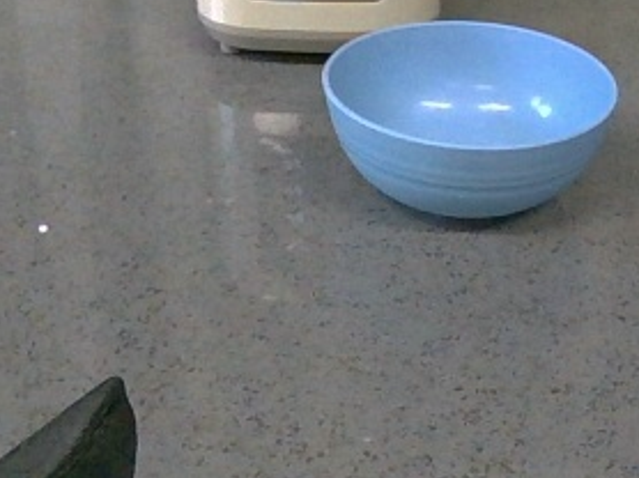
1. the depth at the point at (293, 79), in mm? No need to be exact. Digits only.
559
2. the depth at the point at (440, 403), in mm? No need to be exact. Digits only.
320
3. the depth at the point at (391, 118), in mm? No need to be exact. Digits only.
469
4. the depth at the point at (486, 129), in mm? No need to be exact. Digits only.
472
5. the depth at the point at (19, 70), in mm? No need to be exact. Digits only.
577
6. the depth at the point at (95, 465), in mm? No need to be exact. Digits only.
92
